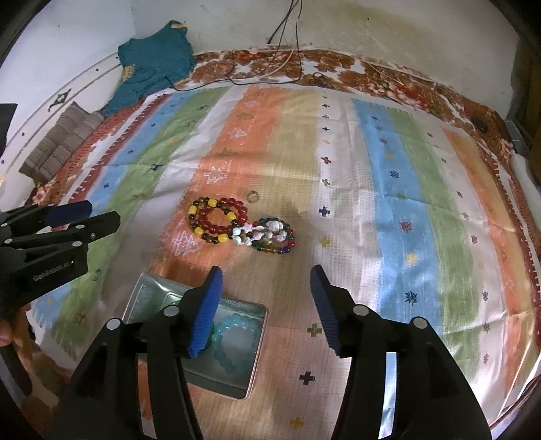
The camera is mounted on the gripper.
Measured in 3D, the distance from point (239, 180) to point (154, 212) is 152 millimeters.
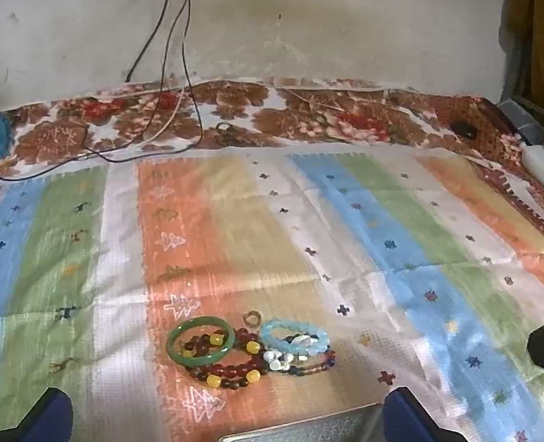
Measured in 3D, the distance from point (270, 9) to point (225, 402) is 1025 millimeters.
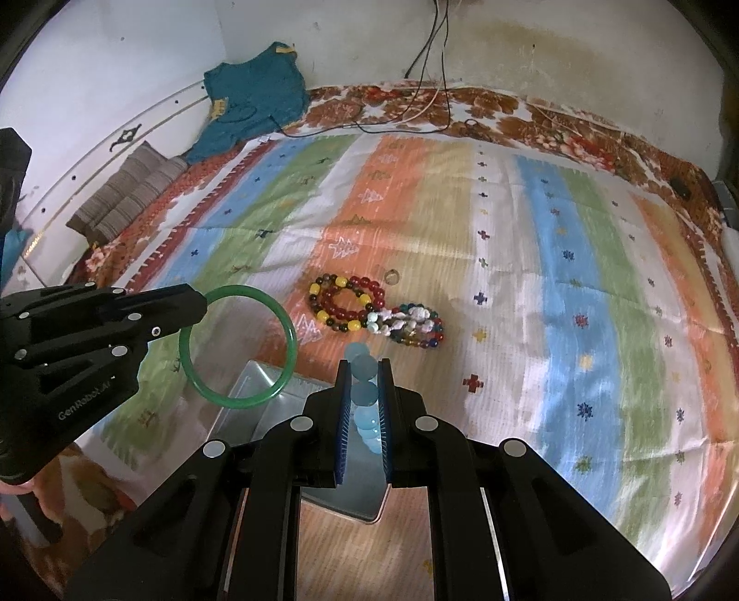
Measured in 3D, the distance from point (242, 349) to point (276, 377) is 87 millimeters.
